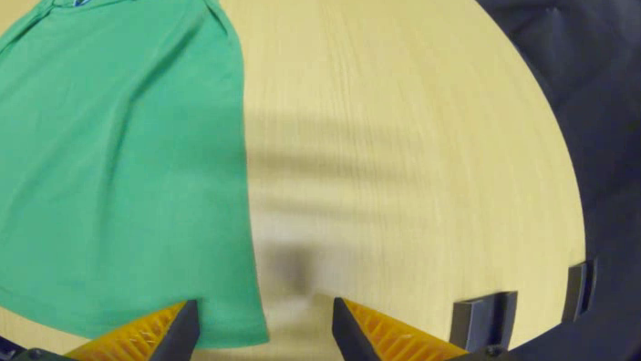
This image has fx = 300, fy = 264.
distance the point at <390, 71> to the point at <358, 106> (centimetres)	6
straight-line distance the point at <384, 20> to the point at <242, 325> (centimetres)	33
distance from camera to the point at <210, 211> (centimetres)	15
distance from camera to the point at <358, 106> (centimetres)	21
closer one (the point at <384, 20>, the point at <438, 343>)	point at <438, 343>
distant one of the point at <390, 71>, the point at <156, 96>	point at <390, 71>
Euclidean distance the point at <210, 211> to the point at <156, 96> (centimetres)	10
